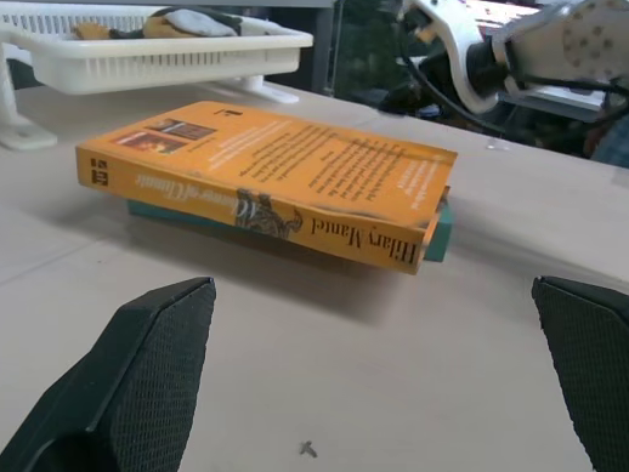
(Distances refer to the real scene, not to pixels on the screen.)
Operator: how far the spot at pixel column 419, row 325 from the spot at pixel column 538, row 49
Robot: Roughly 233 mm in a straight line.
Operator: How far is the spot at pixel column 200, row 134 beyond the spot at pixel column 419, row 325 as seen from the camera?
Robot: Looks like 107 mm.
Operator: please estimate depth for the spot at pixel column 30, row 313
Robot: 262 mm from the camera.
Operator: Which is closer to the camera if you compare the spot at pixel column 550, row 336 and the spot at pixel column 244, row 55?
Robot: The spot at pixel column 550, row 336, it seems.
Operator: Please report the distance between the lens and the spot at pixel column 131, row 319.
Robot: I'd estimate 75 mm.
